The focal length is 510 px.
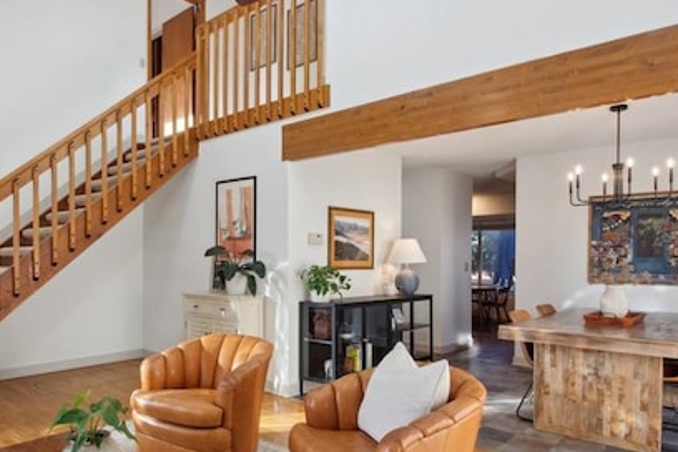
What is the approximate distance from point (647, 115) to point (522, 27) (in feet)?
6.66

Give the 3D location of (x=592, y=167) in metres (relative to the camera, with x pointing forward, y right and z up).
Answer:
(6.26, 2.87, 0.65)

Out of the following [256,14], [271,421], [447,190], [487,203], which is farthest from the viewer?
[487,203]

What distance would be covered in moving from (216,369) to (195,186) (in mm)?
2907

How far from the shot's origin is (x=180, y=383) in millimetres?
3460

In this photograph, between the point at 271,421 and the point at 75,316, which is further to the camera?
the point at 75,316

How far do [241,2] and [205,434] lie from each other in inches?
106

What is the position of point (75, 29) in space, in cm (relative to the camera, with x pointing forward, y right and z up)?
(602, -316, 234)

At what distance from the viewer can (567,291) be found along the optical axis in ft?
20.9

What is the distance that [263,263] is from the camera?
503 centimetres

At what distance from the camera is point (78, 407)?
1.98 metres

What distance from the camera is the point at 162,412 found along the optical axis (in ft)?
9.98

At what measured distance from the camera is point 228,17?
5.50 m

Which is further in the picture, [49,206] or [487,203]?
[487,203]

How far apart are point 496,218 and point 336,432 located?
9734 millimetres

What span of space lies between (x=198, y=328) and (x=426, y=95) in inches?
120

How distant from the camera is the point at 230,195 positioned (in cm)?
545

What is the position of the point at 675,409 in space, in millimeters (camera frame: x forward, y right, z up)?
(4750, 2955, -1643)

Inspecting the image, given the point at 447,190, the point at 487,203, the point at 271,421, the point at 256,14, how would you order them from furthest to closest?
the point at 487,203 > the point at 447,190 > the point at 256,14 > the point at 271,421

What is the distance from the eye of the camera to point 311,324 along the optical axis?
5039 mm

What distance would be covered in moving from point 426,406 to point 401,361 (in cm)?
33

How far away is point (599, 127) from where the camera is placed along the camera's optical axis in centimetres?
529

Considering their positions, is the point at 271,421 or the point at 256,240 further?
the point at 256,240
